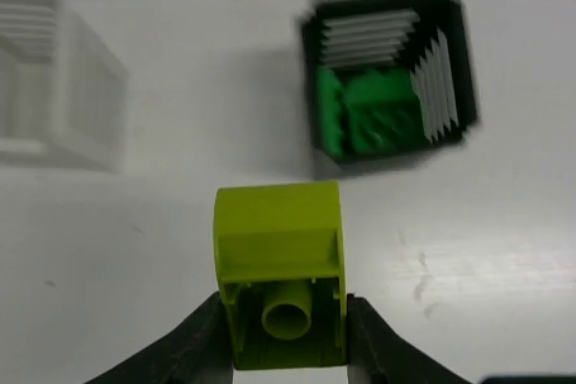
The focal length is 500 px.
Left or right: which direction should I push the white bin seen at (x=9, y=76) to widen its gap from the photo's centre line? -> left
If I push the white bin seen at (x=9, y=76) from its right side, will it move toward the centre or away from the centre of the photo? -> away from the centre
